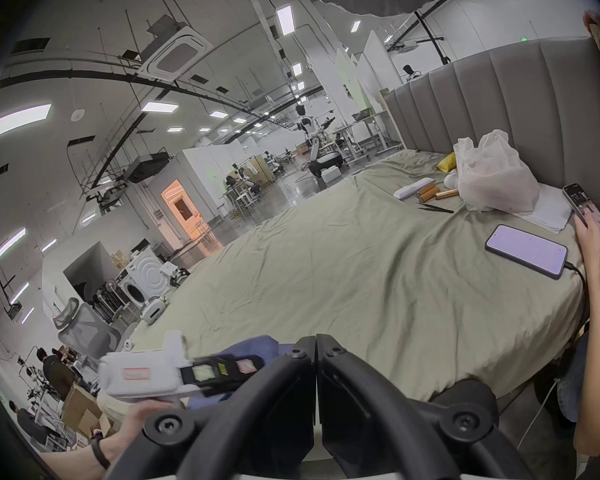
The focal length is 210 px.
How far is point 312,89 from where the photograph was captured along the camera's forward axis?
20.414 feet

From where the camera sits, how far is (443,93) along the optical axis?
1.615 ft

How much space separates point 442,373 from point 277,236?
0.832 metres

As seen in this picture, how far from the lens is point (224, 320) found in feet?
1.911

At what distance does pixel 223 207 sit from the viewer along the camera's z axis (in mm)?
7163

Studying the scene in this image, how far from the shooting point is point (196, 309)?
75.8 centimetres

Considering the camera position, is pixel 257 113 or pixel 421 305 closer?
pixel 421 305

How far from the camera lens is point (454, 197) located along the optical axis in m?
0.473

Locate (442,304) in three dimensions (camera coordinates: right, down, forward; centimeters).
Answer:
(22.5, 10.2, 27.1)

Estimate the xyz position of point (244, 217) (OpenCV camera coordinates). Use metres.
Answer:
(-1.460, -0.599, 5.367)

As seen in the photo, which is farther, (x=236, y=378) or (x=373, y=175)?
(x=373, y=175)

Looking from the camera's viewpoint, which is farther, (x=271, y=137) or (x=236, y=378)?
(x=271, y=137)

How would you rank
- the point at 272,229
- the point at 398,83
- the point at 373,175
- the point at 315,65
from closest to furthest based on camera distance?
the point at 373,175 → the point at 272,229 → the point at 398,83 → the point at 315,65

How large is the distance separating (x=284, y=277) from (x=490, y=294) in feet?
1.677

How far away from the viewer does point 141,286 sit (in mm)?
2327

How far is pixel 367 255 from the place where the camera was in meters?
0.487

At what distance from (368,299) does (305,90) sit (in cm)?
806.2

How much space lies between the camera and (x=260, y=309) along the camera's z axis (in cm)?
53.9

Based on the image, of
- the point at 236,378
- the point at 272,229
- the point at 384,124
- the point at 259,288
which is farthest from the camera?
the point at 384,124

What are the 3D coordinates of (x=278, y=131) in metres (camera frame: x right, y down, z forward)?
(-0.832, -3.866, 6.871)

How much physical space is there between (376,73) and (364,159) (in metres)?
1.693

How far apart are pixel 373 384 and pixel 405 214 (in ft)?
1.854

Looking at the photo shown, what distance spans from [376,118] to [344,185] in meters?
3.626
